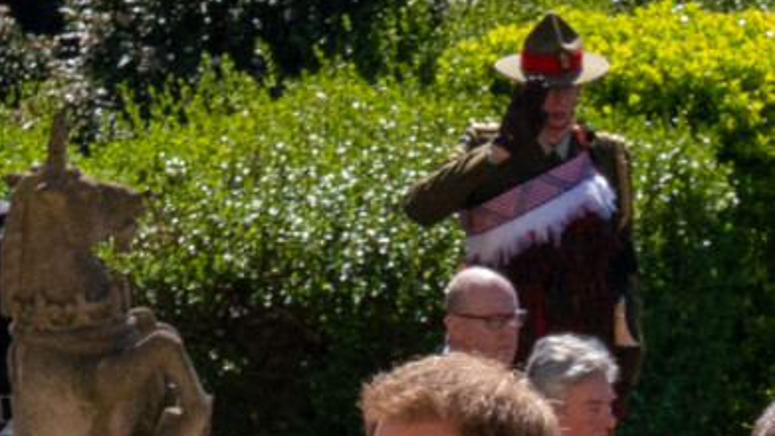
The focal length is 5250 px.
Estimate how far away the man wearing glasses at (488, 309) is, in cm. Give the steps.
Endpoints: (484, 267), (484, 357)
True size ≈ 27.2 cm
Size in pixels = 357 − 267 = 90 px
Depth = focal length × true size / size in pixels = 5250 × 27.2 / 90 = 1586.7 cm
